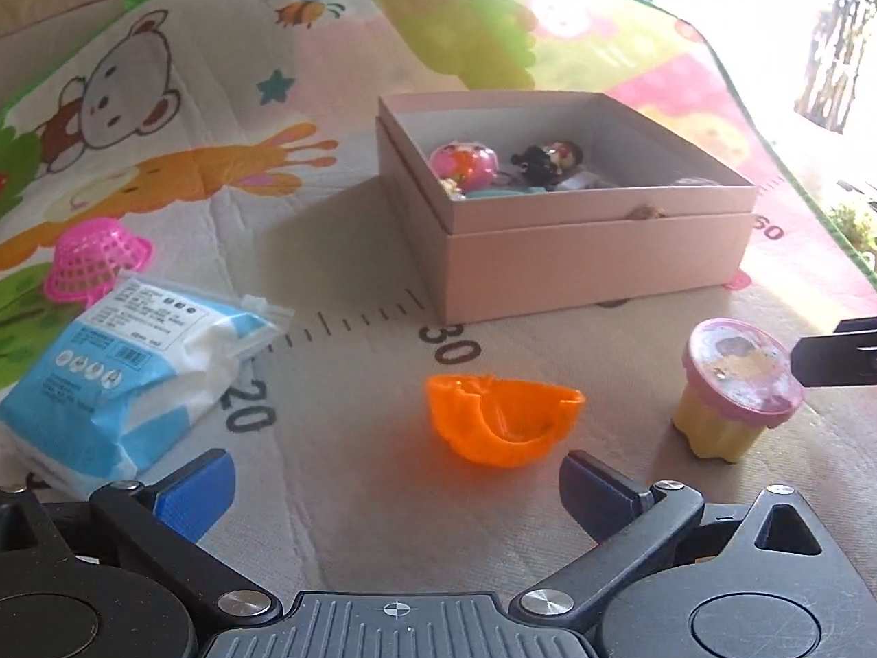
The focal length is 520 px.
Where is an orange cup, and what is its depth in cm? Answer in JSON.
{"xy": [500, 423], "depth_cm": 18.9}
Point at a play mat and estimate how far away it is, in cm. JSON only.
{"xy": [325, 219], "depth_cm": 35.4}
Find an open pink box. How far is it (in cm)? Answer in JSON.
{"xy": [593, 240], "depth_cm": 24.0}
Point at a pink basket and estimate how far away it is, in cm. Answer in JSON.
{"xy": [95, 257], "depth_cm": 28.4}
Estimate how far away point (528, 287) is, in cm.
25.2
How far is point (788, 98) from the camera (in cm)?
141.0
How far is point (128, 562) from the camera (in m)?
0.07
